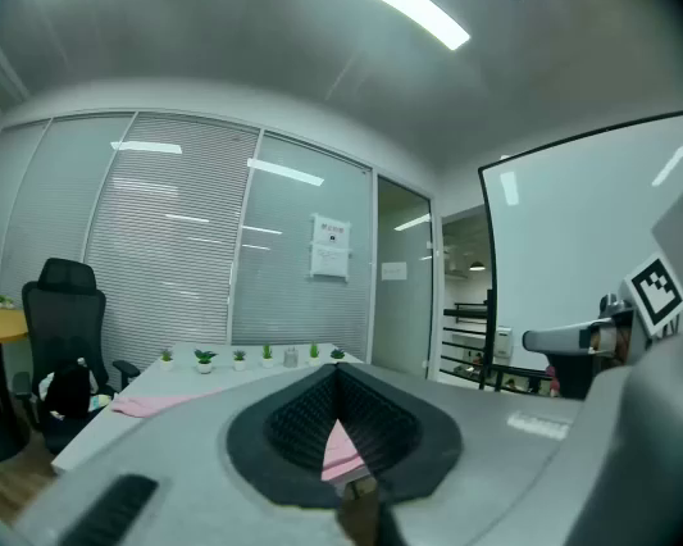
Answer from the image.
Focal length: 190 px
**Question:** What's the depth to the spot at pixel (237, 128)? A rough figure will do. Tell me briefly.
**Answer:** In camera coordinates, the spot at pixel (237, 128) has a depth of 119 centimetres.

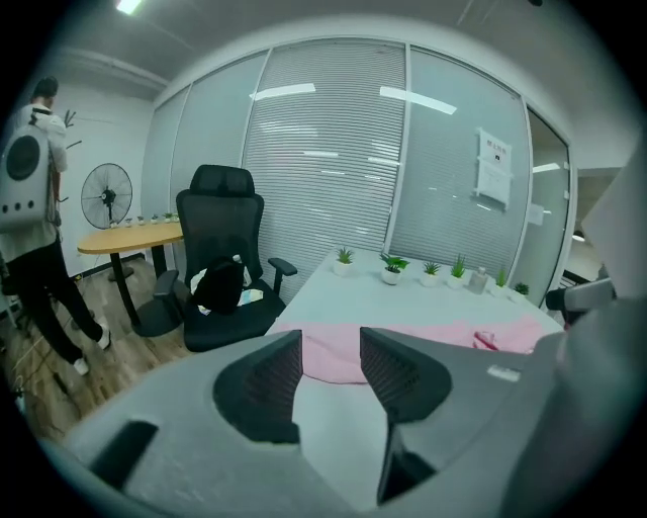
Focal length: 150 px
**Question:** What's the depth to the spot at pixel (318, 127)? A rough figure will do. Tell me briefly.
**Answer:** In camera coordinates, the spot at pixel (318, 127) has a depth of 79 centimetres.

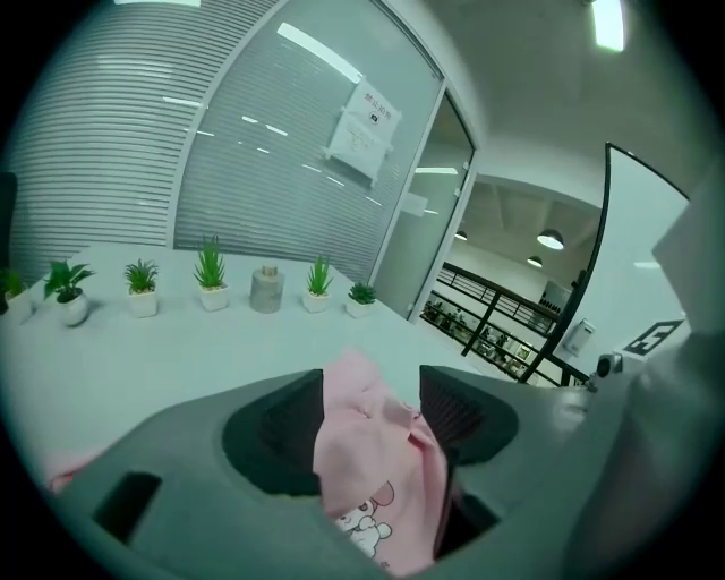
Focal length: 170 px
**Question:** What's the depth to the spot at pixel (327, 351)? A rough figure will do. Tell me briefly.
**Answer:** In camera coordinates, the spot at pixel (327, 351) has a depth of 29 centimetres.

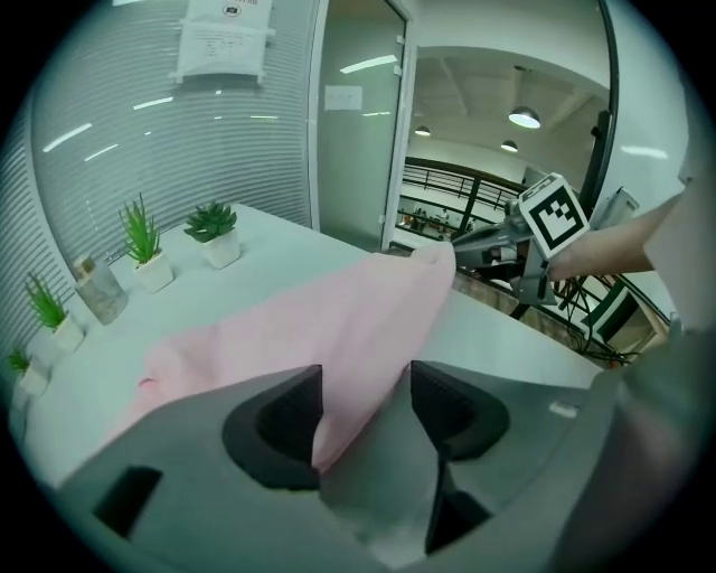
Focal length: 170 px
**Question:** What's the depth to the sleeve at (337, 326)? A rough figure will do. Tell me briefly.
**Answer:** In camera coordinates, the sleeve at (337, 326) has a depth of 14 centimetres.

